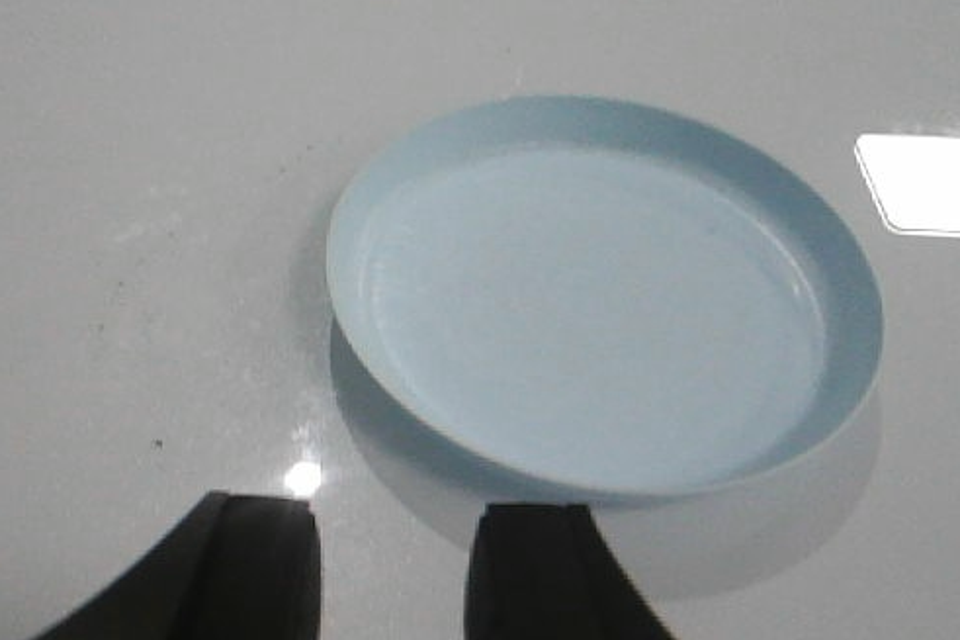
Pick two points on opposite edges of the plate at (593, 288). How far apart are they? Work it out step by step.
Actual size ≈ 18.6 cm
Edges: (331, 295), (878, 295)
Apparent size = 878 - 331 = 547 px
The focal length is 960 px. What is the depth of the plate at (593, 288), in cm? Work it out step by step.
Depth = focal length * actual size / apparent size = 960 * 18.6 / 547 = 32.6 cm
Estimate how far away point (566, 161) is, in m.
0.392
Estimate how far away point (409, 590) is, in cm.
26.9
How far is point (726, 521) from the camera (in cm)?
28.7
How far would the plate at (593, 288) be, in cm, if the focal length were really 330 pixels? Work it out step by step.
Depth = focal length * actual size / apparent size = 330 * 18.6 / 547 = 11.2 cm
